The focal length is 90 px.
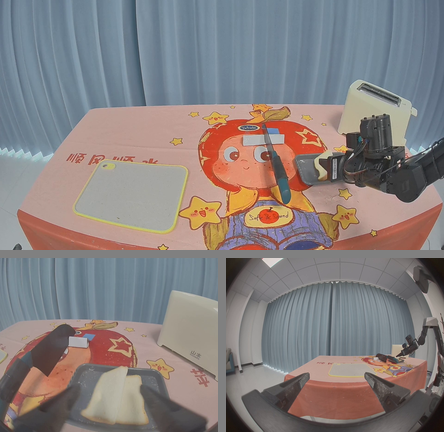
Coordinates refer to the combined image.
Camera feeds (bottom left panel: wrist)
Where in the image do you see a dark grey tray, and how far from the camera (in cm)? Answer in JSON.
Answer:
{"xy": [83, 381], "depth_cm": 14.6}

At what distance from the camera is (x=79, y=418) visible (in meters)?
0.093

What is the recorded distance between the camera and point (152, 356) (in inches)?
7.97

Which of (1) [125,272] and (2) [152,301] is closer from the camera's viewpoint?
(1) [125,272]

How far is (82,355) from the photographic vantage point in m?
0.211

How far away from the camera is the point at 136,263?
582 millimetres

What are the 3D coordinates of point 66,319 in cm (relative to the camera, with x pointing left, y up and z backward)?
(50.2, 30.4, -97.3)

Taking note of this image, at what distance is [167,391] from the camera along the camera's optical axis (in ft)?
0.376

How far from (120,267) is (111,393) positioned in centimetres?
92.3

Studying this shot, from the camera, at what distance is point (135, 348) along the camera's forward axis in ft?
0.761

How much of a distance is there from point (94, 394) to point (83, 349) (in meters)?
0.131

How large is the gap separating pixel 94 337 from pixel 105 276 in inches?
29.06

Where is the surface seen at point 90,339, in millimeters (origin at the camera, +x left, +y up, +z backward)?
(58, 15, -271)

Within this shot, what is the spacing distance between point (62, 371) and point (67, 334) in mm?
99

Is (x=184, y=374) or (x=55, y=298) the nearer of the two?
(x=184, y=374)

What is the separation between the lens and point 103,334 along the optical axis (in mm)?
304

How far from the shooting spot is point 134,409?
9.8 centimetres

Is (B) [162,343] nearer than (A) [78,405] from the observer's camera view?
No
